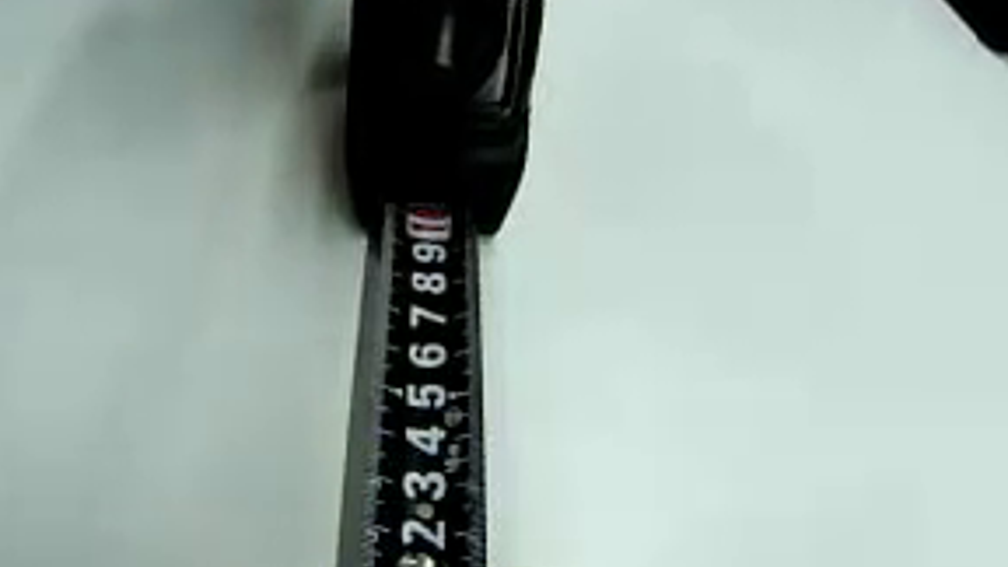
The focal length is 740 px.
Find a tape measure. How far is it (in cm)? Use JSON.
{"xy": [421, 428], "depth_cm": 14.1}
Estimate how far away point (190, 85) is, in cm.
23.9
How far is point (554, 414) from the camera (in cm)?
16.2
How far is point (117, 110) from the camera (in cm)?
22.9
